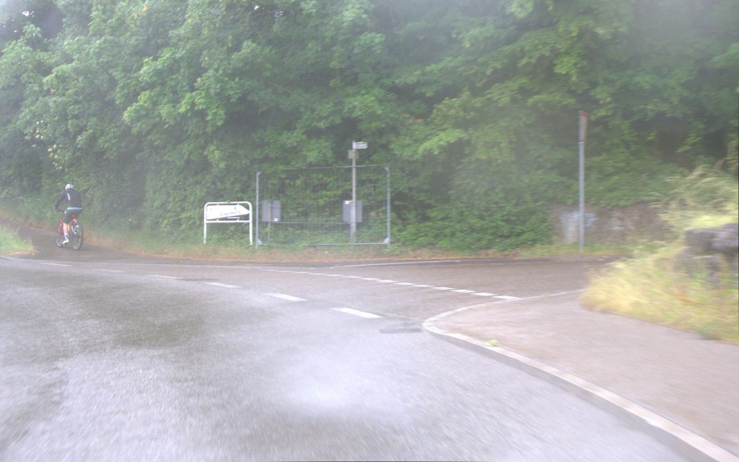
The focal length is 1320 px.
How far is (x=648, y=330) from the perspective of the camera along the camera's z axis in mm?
14089

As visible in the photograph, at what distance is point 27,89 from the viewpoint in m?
42.5

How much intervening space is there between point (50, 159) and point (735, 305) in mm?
33388

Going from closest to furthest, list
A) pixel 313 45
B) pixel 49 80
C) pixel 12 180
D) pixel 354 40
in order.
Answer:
1. pixel 354 40
2. pixel 313 45
3. pixel 49 80
4. pixel 12 180

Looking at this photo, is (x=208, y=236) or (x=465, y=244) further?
(x=208, y=236)

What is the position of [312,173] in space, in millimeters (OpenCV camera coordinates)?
(-1309, -1251, 31632)

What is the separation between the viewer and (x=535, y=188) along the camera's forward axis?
2927cm

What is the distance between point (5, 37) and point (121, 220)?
9642 mm

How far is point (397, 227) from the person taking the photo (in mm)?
30350

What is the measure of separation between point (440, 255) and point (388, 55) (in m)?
4.90

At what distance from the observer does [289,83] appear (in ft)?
102

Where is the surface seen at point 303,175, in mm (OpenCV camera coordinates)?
(-1542, -1207, 31707)

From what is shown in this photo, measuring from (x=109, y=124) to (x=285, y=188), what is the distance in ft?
20.1

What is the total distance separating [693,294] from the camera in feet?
48.3

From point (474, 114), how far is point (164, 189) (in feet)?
33.1

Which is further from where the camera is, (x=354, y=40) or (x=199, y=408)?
(x=354, y=40)

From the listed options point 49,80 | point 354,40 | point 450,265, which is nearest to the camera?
point 450,265

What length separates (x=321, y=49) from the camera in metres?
29.1

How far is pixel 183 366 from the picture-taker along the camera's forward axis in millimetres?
12112

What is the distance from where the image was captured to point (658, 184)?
95.4 ft

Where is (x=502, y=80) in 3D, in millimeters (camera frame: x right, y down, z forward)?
(3193, -3425, 31212)

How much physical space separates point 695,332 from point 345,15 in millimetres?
17016

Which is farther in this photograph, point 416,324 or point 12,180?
point 12,180
